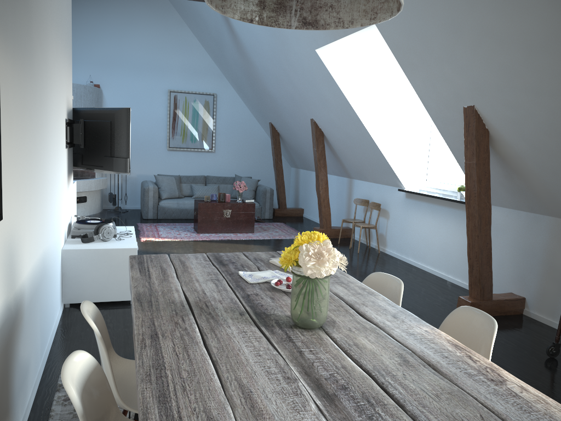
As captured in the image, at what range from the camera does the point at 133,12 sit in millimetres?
9288

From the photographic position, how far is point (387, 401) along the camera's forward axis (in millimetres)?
1334

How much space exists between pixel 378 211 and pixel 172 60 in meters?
5.41

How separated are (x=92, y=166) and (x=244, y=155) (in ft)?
18.6

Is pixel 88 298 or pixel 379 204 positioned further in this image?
pixel 379 204

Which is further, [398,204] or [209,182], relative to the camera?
[209,182]

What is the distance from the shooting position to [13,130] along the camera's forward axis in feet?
7.15

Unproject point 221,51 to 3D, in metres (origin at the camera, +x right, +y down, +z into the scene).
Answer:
(-1.10, -2.93, 8.98)

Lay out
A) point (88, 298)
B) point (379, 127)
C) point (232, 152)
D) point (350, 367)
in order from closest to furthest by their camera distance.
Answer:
point (350, 367) → point (88, 298) → point (379, 127) → point (232, 152)

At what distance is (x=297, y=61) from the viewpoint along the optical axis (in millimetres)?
6433

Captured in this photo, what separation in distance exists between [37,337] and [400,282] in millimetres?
2107

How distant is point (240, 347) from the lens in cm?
163

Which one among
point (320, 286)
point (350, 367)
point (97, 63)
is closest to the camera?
point (350, 367)

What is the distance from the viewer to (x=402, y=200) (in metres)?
6.51

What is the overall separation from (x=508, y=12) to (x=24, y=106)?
2.94m

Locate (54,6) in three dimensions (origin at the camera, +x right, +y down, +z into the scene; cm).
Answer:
(-164, -148, 352)

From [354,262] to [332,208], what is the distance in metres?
2.51

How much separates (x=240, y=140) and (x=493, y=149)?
667 cm

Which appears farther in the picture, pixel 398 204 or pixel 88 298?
pixel 398 204

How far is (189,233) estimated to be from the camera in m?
7.61

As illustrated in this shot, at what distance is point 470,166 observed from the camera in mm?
4219

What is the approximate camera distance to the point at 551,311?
14.0ft

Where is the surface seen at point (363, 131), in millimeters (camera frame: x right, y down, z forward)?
(1070, -1020, 6262)
